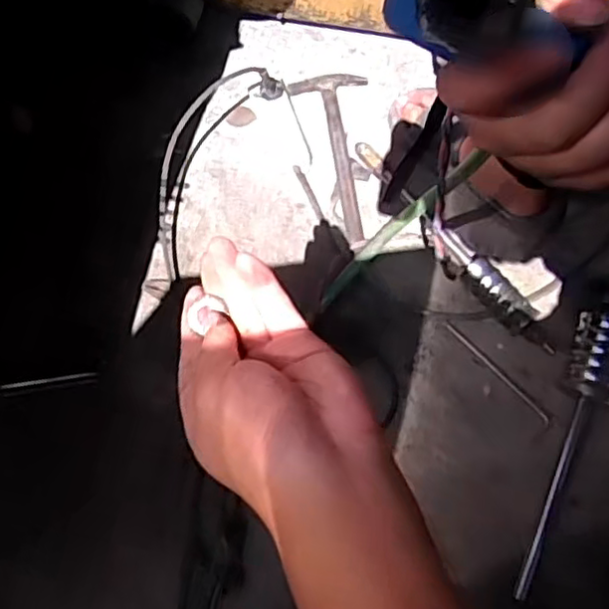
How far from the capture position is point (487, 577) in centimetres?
79.8

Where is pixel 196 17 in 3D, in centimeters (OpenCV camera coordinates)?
(-17.0, -45.2, 96.4)

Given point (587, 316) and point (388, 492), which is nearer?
point (388, 492)

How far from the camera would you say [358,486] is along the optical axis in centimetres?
29.3

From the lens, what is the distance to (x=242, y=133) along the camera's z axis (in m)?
0.967

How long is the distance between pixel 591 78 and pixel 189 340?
0.819ft

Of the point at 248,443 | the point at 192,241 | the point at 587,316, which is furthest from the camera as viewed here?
the point at 192,241

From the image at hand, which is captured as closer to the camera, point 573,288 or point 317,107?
point 573,288

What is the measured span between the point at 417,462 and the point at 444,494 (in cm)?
4.6

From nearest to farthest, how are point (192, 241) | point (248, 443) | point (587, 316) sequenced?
1. point (248, 443)
2. point (587, 316)
3. point (192, 241)

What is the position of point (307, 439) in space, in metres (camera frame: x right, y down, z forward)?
(0.002, 0.055, 0.295)

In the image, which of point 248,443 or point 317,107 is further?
point 317,107

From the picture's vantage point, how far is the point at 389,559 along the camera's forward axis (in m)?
0.285

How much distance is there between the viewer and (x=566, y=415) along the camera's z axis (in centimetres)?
83.4

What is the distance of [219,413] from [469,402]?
1.961ft

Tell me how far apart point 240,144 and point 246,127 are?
29 millimetres

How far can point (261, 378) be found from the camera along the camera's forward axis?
0.317 meters

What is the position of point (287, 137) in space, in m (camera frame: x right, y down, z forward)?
(-0.027, -0.254, 0.953)

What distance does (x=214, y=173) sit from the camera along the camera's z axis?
0.959 metres

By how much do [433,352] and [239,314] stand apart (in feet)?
1.764

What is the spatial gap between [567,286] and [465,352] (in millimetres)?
157

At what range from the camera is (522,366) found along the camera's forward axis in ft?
2.790

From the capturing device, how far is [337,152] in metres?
0.926
